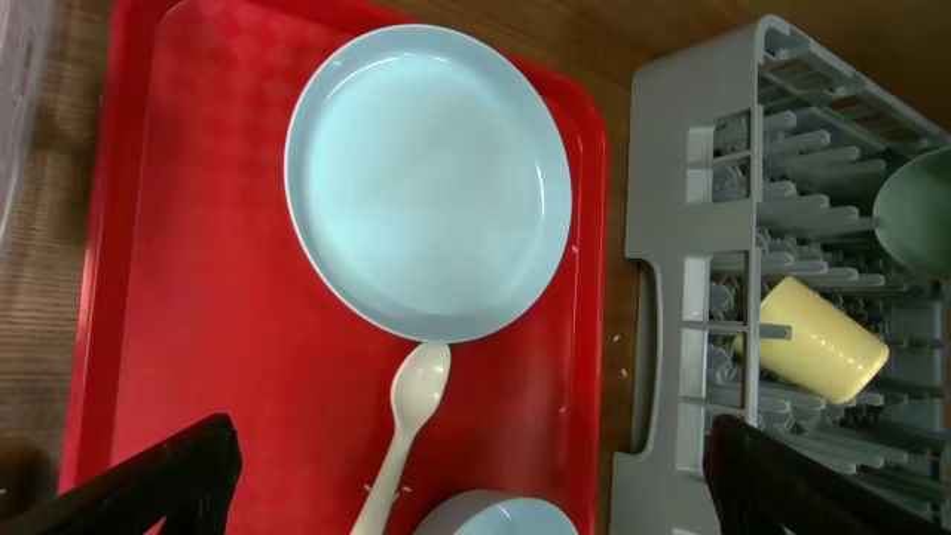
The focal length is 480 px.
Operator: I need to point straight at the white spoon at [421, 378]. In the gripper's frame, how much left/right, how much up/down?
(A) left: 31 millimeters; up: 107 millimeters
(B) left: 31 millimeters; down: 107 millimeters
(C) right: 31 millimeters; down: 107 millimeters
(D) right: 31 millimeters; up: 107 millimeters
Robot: (B) left: 31 millimeters; down: 107 millimeters
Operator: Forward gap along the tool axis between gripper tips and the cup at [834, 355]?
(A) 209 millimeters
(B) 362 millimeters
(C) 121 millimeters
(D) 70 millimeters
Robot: (A) 209 millimeters
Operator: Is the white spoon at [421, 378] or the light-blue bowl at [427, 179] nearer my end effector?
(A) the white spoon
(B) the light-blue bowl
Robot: (A) the white spoon
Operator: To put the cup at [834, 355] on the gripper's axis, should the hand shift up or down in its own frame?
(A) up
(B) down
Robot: (B) down
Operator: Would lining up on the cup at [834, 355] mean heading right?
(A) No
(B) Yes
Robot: (B) Yes
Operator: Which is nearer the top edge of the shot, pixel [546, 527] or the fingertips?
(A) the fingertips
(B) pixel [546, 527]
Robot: (A) the fingertips
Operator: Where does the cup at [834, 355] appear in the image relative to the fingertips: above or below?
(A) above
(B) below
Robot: (A) above
